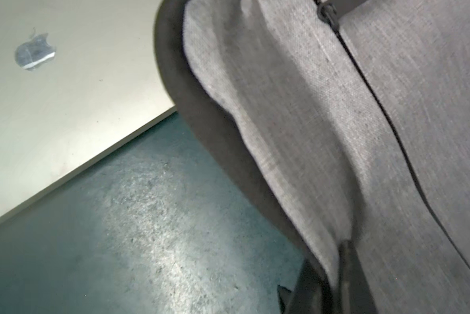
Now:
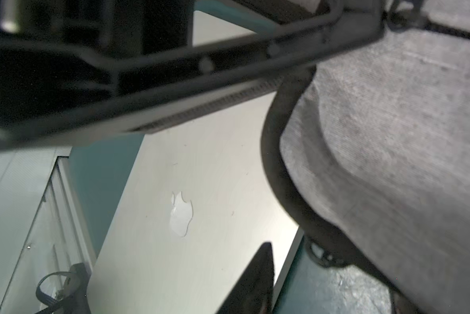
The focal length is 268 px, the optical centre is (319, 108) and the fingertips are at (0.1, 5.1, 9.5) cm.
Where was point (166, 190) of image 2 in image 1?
[25, 22]
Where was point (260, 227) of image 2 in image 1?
[123, 102]
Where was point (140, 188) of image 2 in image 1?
out of view
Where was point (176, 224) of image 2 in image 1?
[24, 55]
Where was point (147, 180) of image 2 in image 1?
out of view
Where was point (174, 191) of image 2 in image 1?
[37, 29]
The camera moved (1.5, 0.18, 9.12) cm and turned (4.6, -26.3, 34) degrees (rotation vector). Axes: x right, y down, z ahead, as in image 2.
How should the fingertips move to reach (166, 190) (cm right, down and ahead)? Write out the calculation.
Same point in image 1: (25, 22)
Lens distortion: small
Without the rotation = (25, 22) rotated by (-4.6, 26.3, -34) degrees = (217, 163)
Disparity in x = 217 − 166 = 51 px
Pixels from centre = 217 − 319 = -102 px
Depth = (focal length × move right − pixels from centre × move ahead) / disparity = (268 × 1.5 − (-102) × 9.12) / 51 = (402 − (-930.24)) / 51 = 1332.24 / 51 = 26.1 cm
Right of the camera ≈ -14.9 cm
Down from the camera ≈ 7.4 cm
From the fingertips = (right, down, depth) − fingertips = (-14.9, 7.4, 26.1) − (0.1, 5.1, 9.5) = (-15.0, 2.3, 16.6) cm
Would the fingertips close on that exact spot? no
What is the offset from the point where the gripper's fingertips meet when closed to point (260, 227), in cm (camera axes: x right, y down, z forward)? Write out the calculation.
Same point in image 1: (123, 102)
Lens distortion: small, but non-square pixels can throw off triangulation
Depth ≈ 18.4 cm
Right of the camera ≈ -4.1 cm
Down from the camera ≈ 7.6 cm
From the fingertips = (right, down, depth) − fingertips = (-4.1, 7.6, 18.4) − (0.1, 5.1, 9.5) = (-4.2, 2.5, 8.9) cm
Would the fingertips close on that exact spot? no
